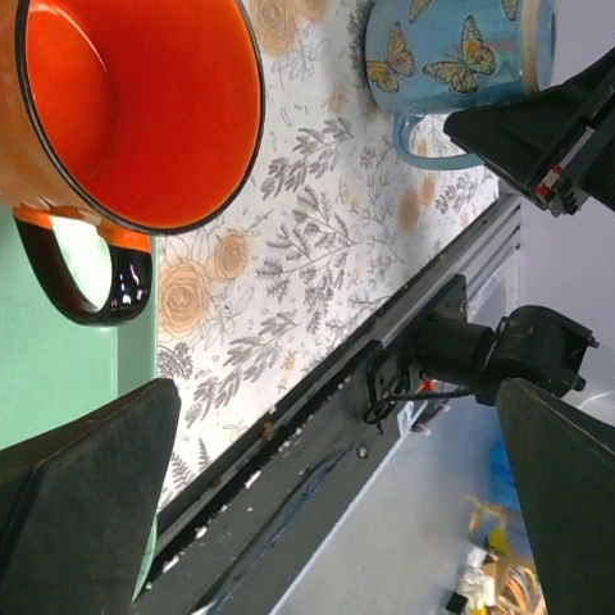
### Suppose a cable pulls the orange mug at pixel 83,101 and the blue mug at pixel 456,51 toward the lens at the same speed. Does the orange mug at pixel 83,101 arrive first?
Yes.

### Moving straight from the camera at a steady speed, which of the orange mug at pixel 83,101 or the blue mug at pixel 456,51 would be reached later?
The blue mug.

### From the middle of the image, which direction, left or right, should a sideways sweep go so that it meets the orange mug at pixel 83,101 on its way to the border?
Left.

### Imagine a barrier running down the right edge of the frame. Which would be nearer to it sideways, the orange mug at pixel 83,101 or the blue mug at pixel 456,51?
The blue mug.

